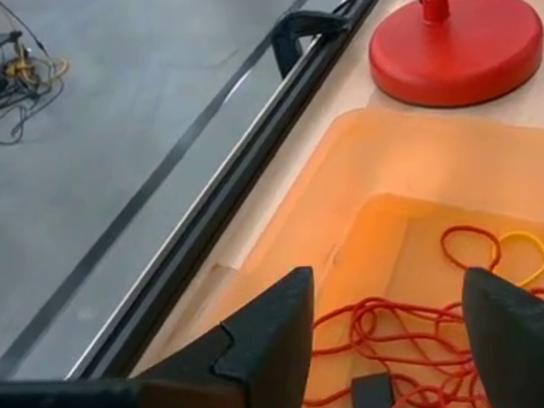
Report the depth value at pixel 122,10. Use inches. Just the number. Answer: 121.8
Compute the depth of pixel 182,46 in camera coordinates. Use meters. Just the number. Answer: 2.543
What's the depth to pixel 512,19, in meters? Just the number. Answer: 0.351
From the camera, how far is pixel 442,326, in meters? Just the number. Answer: 0.236
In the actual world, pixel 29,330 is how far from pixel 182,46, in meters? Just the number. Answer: 1.598
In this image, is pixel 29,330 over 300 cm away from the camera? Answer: No
